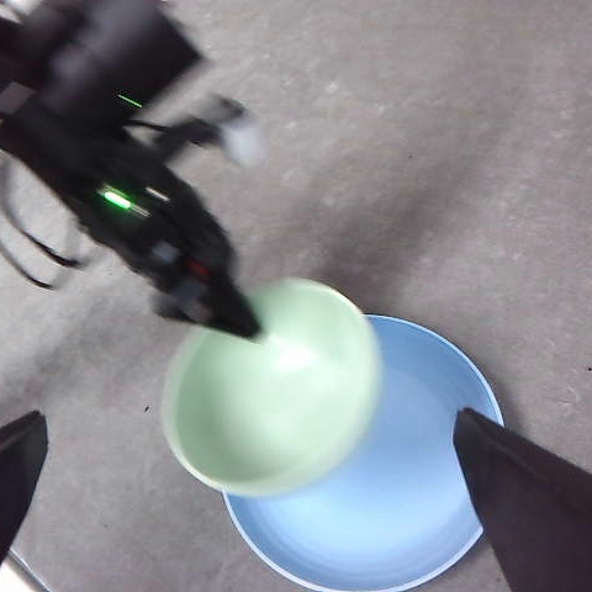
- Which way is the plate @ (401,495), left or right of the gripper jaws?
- Right
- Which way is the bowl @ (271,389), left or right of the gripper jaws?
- Right
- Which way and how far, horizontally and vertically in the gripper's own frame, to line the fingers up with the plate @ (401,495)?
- Right: 101mm and down: 190mm
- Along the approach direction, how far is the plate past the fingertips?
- Roughly 197mm
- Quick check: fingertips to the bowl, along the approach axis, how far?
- Roughly 218mm
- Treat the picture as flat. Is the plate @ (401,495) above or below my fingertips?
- Below
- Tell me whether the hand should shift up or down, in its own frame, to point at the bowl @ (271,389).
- Down
